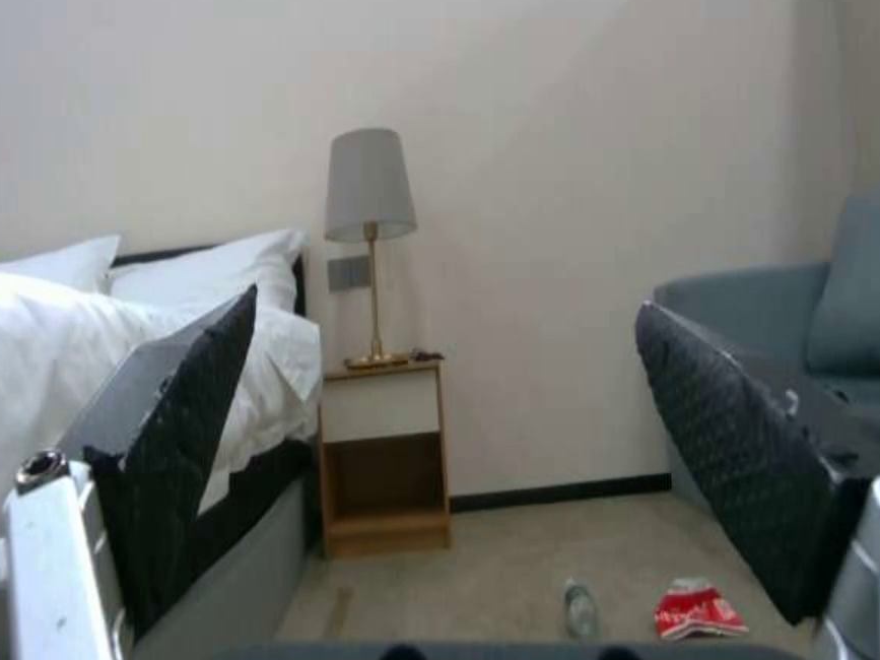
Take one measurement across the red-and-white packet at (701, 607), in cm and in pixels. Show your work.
True span ≈ 15.1 cm
Edges: (654, 611), (731, 605)
Span in pixels = sqrt((731 - 654)^2 + (611 - 605)^2) = 77 px
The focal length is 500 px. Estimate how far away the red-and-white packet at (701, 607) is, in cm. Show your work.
Distance from the camera = focal length * true span / span in pixels = 500 * 15.1 / 77 = 98.1 cm
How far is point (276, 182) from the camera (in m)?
1.97
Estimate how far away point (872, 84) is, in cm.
175.0
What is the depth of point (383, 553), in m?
1.56
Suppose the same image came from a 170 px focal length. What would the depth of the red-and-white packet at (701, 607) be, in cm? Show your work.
Distance from the camera = focal length * true span / span in pixels = 170 * 15.1 / 77 = 33.3 cm
